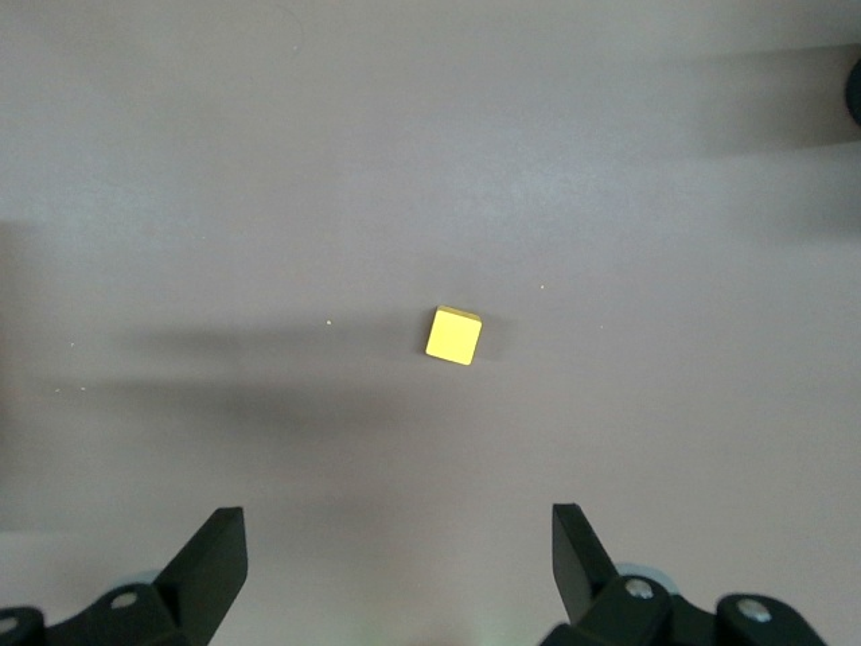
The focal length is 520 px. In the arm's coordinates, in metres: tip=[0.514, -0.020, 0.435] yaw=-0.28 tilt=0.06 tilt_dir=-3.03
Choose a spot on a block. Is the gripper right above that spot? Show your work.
Block: pixel (452, 337)
Spot straight below the gripper: (442, 328)
Offset right in the picture ≈ 0.011 m
Offset up in the picture ≈ -0.009 m
Picture right, in the arm's axes = (cos(yaw), sin(yaw)) = (cos(-0.28), sin(-0.28)) = (0.961, -0.276)
Picture up, in the arm's axes = (-sin(yaw), cos(yaw)) = (0.276, 0.961)
Move = offset right × picture right + offset up × picture up = 0.011 × (0.961, -0.276) + (-0.009) × (0.276, 0.961) = (0.008, -0.012) m
Goal = tip + move = (0.514, -0.020) + (0.008, -0.012) = (0.522, -0.032) m
Distance to move = √(0.008² + (-0.012)²) = 0.014 m
Lined up (within 0.02 m)? 0.014 < 0.02, so yes
